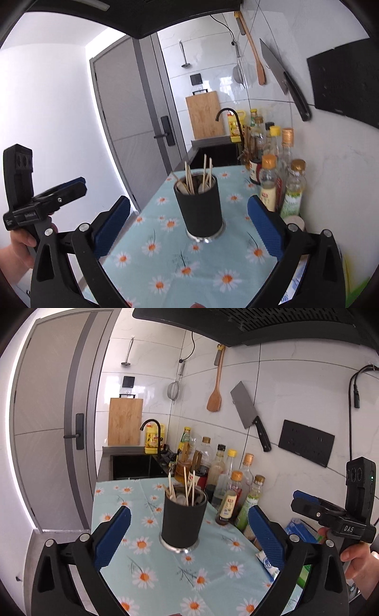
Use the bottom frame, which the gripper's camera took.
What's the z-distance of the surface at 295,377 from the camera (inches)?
roughly 11.8 inches

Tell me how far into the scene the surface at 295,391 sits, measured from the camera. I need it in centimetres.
roughly 31.3 centimetres

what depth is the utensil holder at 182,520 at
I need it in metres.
roughly 0.321 metres

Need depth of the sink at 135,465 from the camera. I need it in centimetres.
roughly 107.9 centimetres

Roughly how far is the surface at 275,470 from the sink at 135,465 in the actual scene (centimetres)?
roughly 96.8 centimetres

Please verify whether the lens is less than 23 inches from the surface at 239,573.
yep

